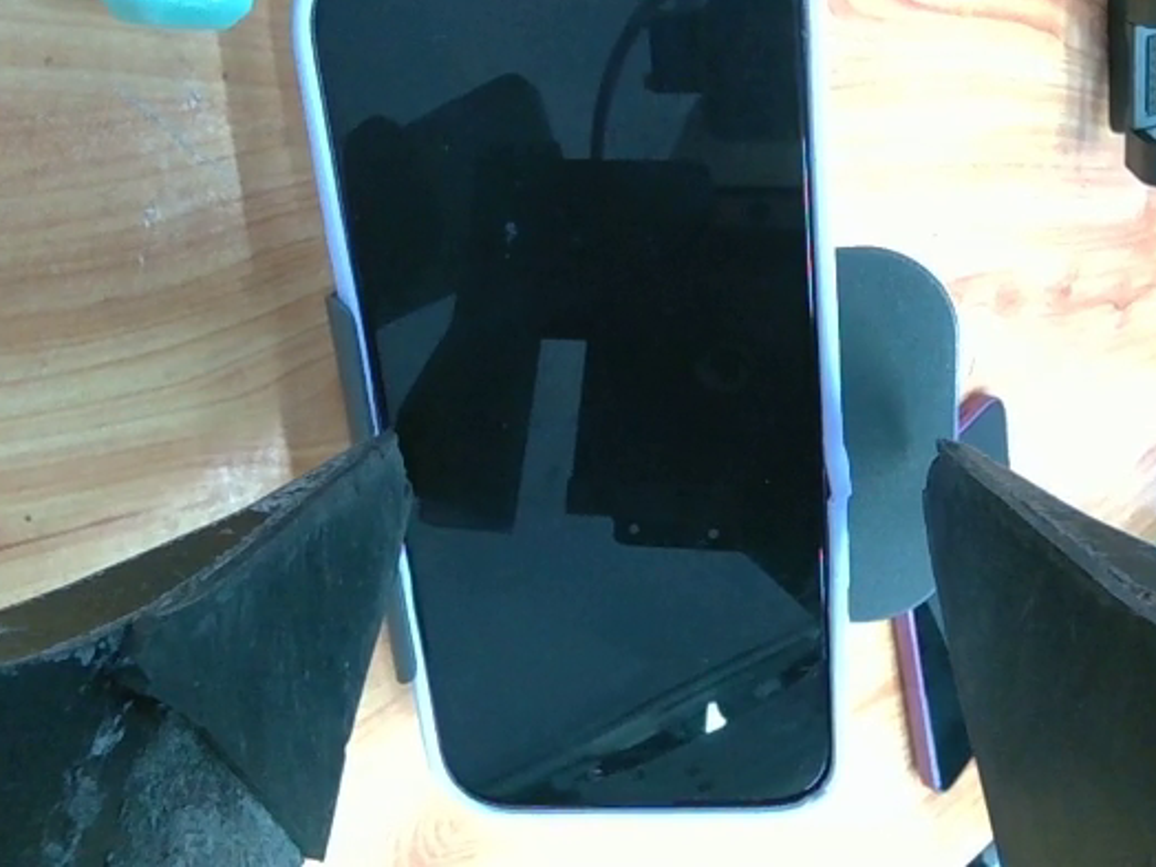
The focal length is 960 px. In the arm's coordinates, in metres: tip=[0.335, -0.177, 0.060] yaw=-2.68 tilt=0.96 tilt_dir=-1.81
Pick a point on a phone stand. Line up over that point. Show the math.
Phone stand: at (898, 336)
Going straight down, the gripper lands at: (663, 458)
Offset right in the image ≈ 0.033 m
Offset up in the image ≈ 0.018 m
Image right, in the arm's axes = (cos(yaw), sin(yaw)) = (cos(-2.68), sin(-2.68)) = (-0.895, -0.445)
Image up, in the arm's axes = (-sin(yaw), cos(yaw)) = (0.445, -0.895)
Move = offset right · image right + offset up · image up = 0.033 · (-0.895, -0.445) + 0.018 · (0.445, -0.895) = (-0.022, -0.031) m
Goal = tip + move = (0.335, -0.177) + (-0.022, -0.031) = (0.313, -0.208) m
Distance to move = √((-0.022)² + (-0.031)²) = 0.038 m
Already lined up (within 0.02 m)? 0.038 ≥ 0.02, so no
